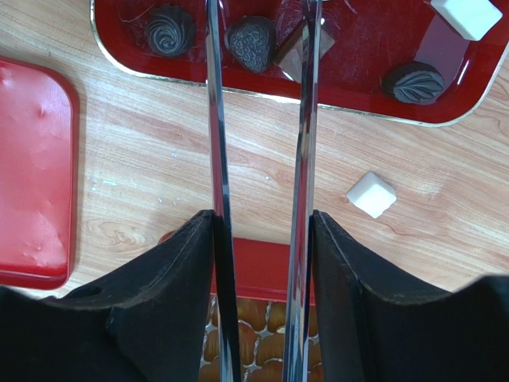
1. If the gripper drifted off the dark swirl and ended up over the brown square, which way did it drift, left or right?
Right
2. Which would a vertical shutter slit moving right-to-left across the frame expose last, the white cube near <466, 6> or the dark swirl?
The dark swirl
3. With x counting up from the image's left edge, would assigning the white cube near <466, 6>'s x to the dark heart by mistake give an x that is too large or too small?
Too large
